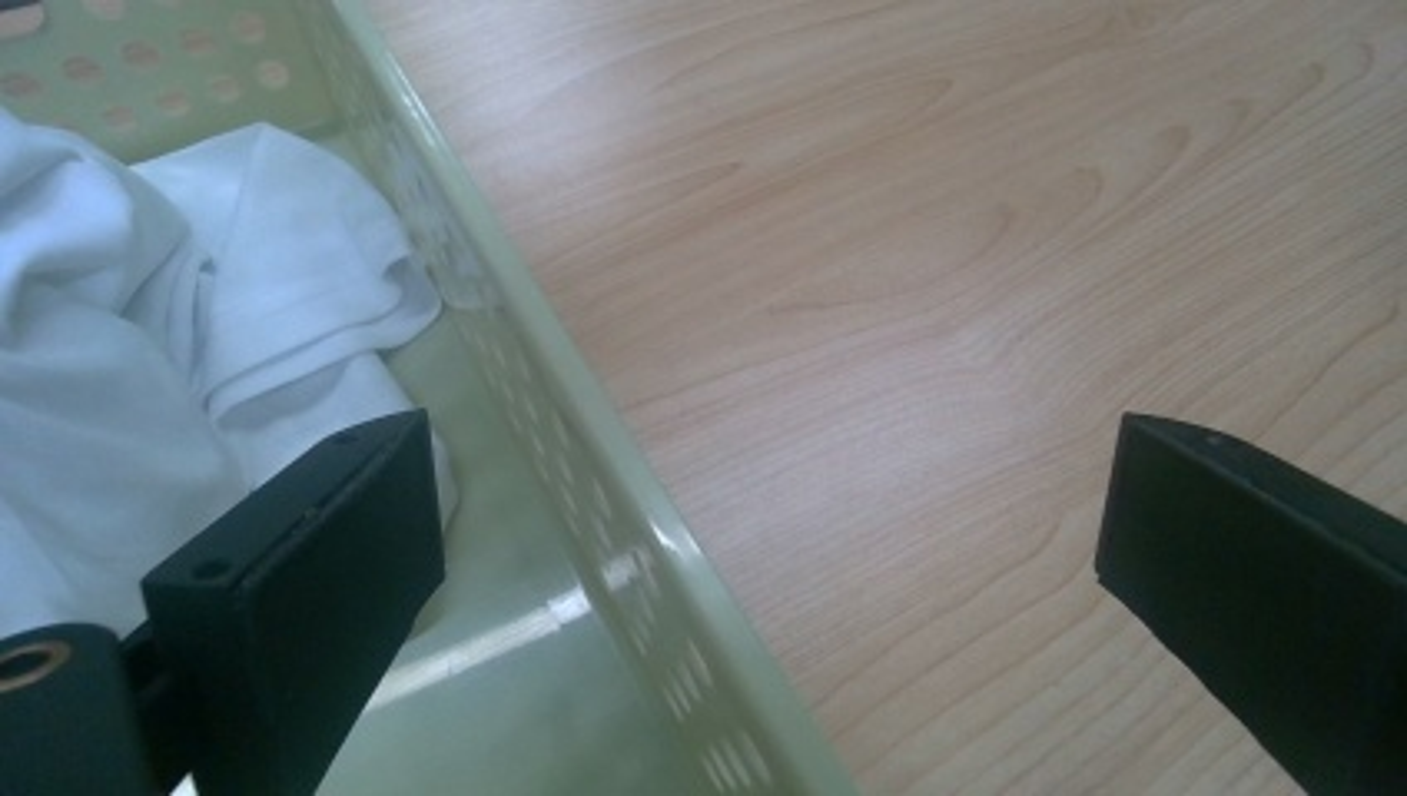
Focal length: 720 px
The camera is 18.1 centimetres above the tabletop.
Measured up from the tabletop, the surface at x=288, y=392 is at 1.7 centimetres.
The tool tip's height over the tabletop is 7.8 centimetres.
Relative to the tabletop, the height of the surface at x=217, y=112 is 1.7 centimetres.
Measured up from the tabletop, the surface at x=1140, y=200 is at 0.0 centimetres.
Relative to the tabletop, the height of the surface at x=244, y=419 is 1.9 centimetres.
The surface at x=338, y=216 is 1.5 centimetres above the tabletop.
